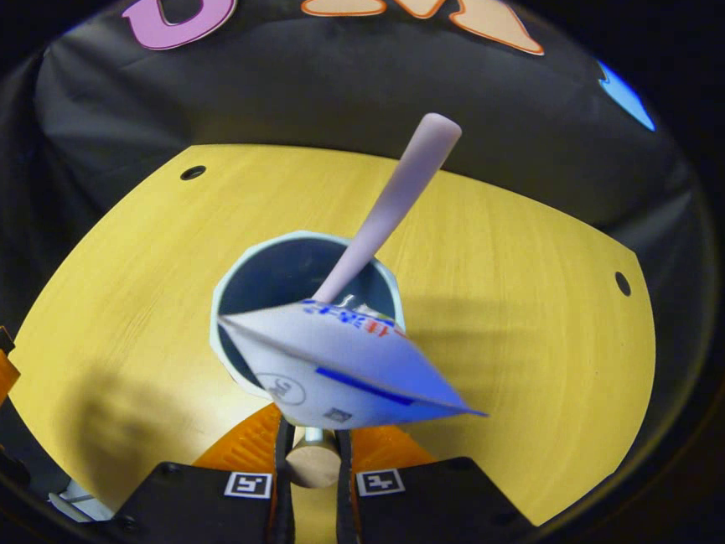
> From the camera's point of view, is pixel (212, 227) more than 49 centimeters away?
no
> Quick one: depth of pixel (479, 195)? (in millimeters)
331 millimeters
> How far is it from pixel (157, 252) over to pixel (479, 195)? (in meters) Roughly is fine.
0.41 meters
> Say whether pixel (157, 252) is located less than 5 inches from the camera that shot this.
no
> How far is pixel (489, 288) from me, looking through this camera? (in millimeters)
235 millimeters
